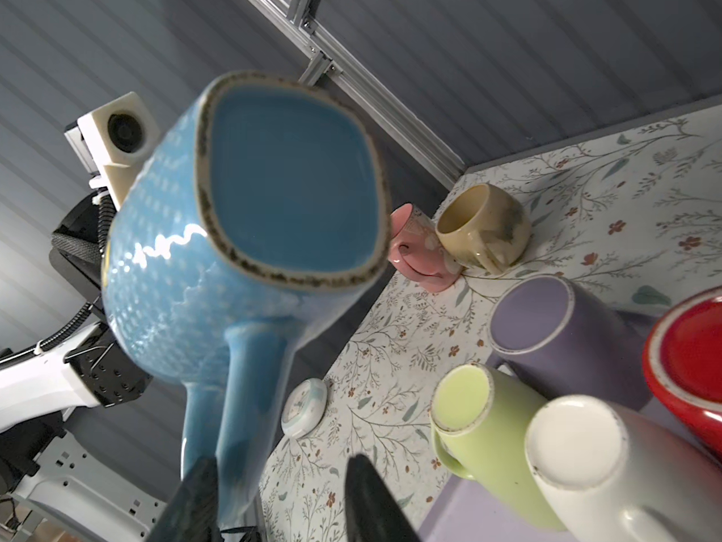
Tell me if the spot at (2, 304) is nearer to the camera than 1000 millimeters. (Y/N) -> Y.
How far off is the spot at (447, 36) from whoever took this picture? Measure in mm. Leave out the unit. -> 620
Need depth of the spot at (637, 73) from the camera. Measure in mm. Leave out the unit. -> 527
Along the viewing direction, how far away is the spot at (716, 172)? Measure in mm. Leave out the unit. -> 414
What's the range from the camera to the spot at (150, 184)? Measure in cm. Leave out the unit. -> 8
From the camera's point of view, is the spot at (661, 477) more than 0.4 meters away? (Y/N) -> N.
